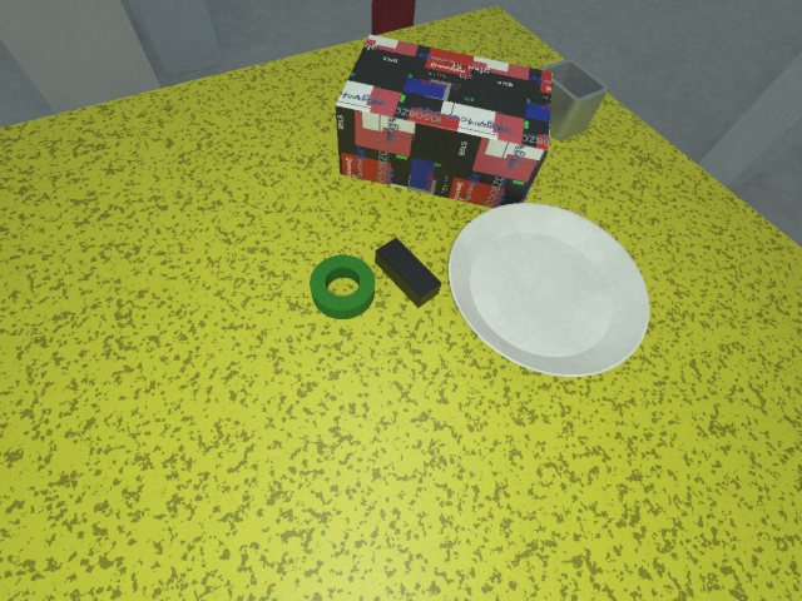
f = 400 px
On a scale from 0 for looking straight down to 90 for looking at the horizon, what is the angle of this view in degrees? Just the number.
29

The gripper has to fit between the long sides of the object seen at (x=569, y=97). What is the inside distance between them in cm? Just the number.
4.7

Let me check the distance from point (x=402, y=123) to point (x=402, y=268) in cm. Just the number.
14.2

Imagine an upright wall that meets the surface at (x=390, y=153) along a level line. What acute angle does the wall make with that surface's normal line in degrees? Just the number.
90

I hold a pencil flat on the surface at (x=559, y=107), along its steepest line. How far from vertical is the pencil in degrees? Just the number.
0

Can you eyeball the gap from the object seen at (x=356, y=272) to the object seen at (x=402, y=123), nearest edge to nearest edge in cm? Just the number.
11.9

